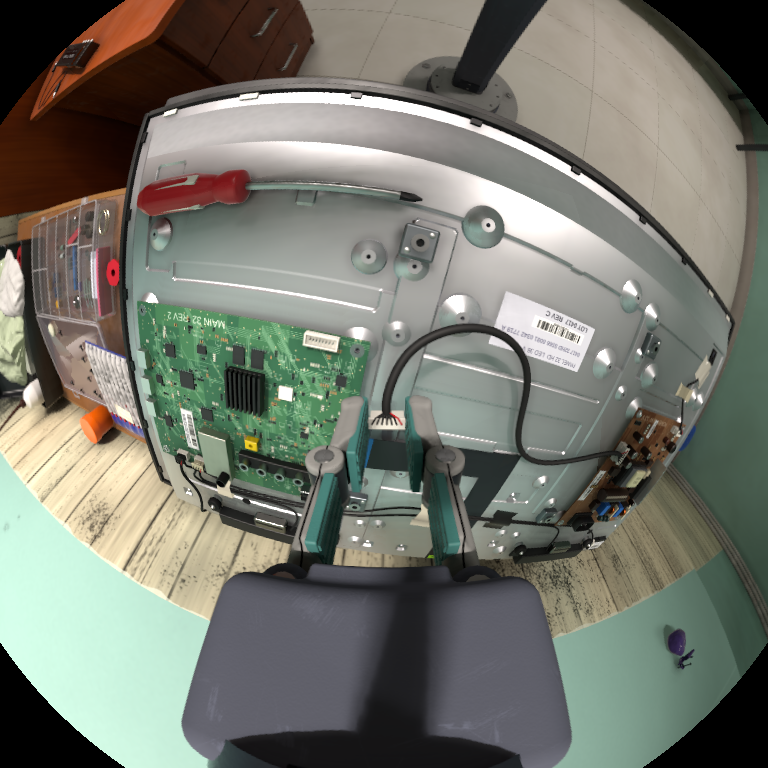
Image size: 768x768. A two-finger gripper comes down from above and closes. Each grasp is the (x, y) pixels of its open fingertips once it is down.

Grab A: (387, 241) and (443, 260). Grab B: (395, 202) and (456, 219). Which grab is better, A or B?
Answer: A

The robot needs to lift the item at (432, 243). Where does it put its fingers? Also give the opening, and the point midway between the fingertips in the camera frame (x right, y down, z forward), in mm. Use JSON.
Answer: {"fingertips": [[379, 242], [450, 264]], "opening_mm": 43, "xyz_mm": [18, -74, 146]}

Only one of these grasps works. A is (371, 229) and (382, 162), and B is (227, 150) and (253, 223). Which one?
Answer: B

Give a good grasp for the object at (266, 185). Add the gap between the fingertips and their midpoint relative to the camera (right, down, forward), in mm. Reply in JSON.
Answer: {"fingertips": [[254, 221], [265, 156]], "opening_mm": 42, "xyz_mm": [-73, -115, 124]}

